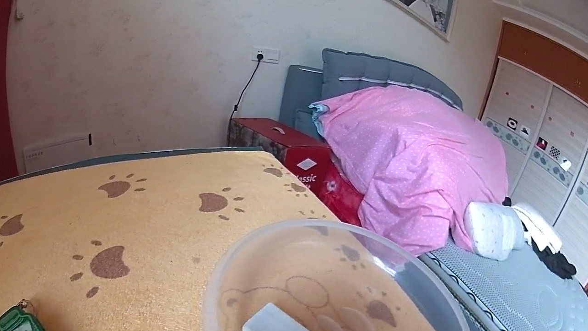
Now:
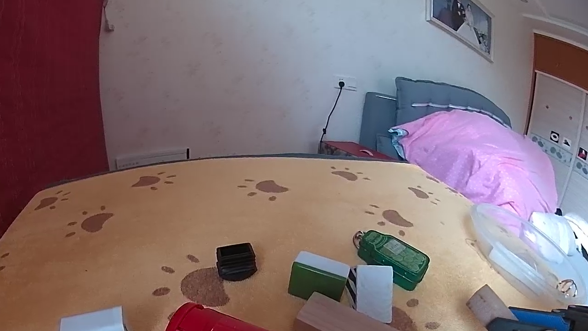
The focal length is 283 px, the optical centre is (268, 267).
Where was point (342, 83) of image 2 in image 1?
[260, 56]
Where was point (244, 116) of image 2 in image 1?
[149, 95]
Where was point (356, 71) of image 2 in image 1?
[279, 42]
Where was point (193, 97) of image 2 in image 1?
[96, 79]
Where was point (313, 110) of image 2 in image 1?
[225, 85]
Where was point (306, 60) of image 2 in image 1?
[221, 32]
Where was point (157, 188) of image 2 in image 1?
out of view
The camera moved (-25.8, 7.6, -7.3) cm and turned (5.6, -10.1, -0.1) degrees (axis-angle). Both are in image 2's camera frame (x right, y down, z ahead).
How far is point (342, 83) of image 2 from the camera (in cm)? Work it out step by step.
In image 1: (260, 56)
Lens distortion: too large to triangulate
Depth ≈ 143.2 cm
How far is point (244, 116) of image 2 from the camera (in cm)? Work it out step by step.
In image 1: (149, 95)
Lens distortion: too large to triangulate
Depth ≈ 139.9 cm
